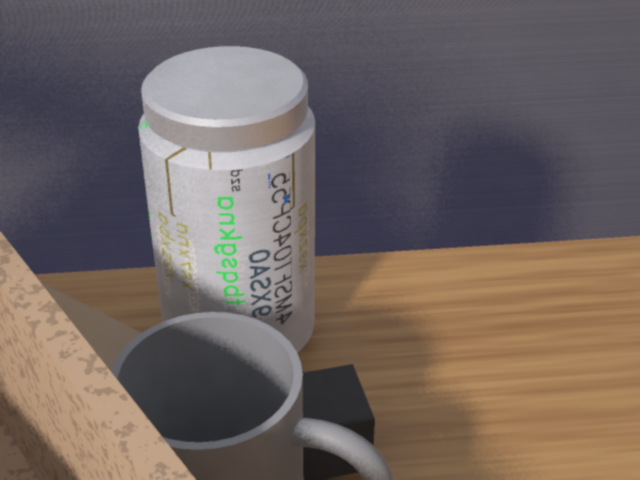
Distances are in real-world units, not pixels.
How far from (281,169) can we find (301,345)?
10.6 centimetres

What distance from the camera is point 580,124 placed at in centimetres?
93.8

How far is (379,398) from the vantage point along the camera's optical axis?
0.454m

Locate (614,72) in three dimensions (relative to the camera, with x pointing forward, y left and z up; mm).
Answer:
(908, -274, 156)

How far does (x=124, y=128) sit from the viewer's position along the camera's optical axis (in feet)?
2.908

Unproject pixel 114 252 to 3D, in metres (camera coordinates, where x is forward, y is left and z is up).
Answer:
(0.967, 0.203, -0.012)

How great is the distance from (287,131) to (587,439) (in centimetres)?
19.1

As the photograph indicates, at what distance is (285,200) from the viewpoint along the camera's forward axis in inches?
16.15

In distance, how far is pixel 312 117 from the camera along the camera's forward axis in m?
0.421

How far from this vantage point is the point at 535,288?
51.8 centimetres

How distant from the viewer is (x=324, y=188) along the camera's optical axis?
0.950 m

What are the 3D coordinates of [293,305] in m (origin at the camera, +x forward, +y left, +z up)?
(0.448, 0.012, -0.030)

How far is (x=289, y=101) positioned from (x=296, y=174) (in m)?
0.032

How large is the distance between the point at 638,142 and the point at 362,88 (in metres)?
0.285

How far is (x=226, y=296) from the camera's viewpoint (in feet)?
1.406

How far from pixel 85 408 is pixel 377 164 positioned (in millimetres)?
672

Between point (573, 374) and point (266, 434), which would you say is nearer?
point (266, 434)

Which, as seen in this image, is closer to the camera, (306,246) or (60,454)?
(60,454)

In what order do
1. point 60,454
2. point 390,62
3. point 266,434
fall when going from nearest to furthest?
point 266,434 < point 60,454 < point 390,62

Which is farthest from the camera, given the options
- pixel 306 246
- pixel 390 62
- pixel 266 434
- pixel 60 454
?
pixel 390 62

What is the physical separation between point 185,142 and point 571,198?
0.676 metres

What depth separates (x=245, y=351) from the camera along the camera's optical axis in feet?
1.225

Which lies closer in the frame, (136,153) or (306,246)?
(306,246)
